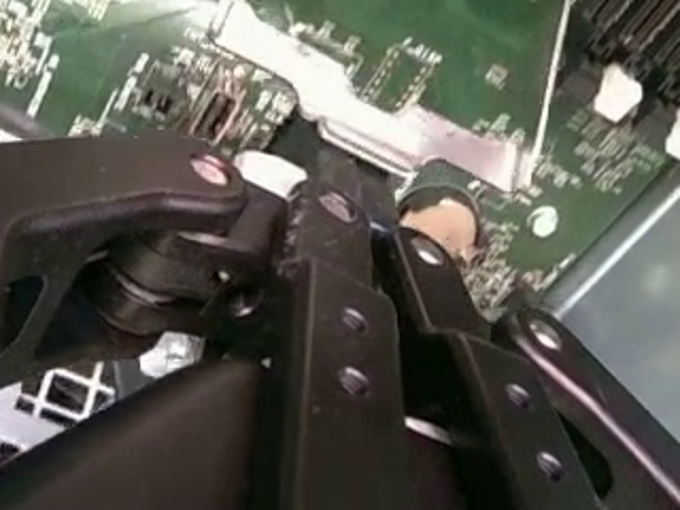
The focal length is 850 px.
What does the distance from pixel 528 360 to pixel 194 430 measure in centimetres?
5.5

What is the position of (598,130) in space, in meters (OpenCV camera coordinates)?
(0.061, -0.030, 0.204)

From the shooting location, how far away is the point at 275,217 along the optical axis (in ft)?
0.403

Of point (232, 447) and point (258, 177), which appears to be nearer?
point (232, 447)

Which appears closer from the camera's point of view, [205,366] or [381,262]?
[205,366]

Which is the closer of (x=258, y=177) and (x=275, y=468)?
(x=275, y=468)

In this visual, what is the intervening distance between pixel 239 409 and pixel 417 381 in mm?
32

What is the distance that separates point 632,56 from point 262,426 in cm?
13.6

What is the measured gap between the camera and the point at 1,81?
0.189 meters

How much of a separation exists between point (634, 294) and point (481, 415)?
0.131m

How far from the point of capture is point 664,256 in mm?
206

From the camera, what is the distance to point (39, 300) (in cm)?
9.2

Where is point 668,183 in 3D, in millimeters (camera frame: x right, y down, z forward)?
(79, -17, 210)

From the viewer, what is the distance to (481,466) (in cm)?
8.8

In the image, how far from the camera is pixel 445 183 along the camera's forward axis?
211 mm

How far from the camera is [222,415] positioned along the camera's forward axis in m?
0.080

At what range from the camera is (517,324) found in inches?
4.88
